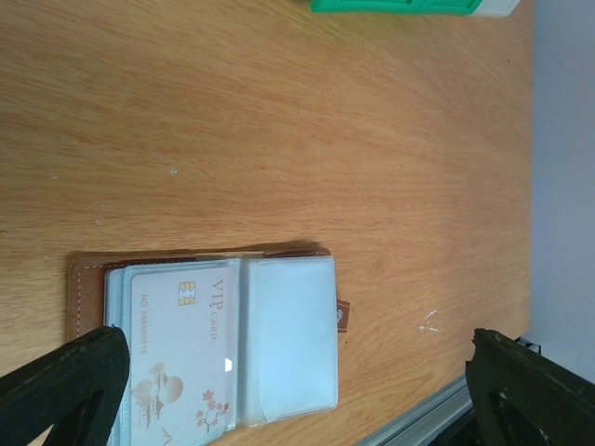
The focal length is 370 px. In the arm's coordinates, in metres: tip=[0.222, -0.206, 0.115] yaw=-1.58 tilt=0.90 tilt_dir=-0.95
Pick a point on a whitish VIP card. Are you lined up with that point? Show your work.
Whitish VIP card: at (182, 321)
Spot straight below the gripper: (145, 298)
Error right in the picture ~ 0.018 m
Error up in the picture ~ -0.014 m
Picture right, in the arm's axes = (cos(yaw), sin(yaw)) = (cos(-1.58), sin(-1.58)) = (-0.009, -1.000)
Picture up, in the arm's axes = (-sin(yaw), cos(yaw)) = (1.000, -0.009)
Move = error right * picture right + error up * picture up = 0.018 * (-0.009, -1.000) + (-0.014) * (1.000, -0.009) = (-0.014, -0.018) m
Target = tip + move = (0.222, -0.206) + (-0.014, -0.018) = (0.208, -0.224) m
Length of the move = sqrt((-0.014)**2 + (-0.018)**2) = 0.023 m
Lined up (within 0.02 m)? 0.023 >= 0.02, so no
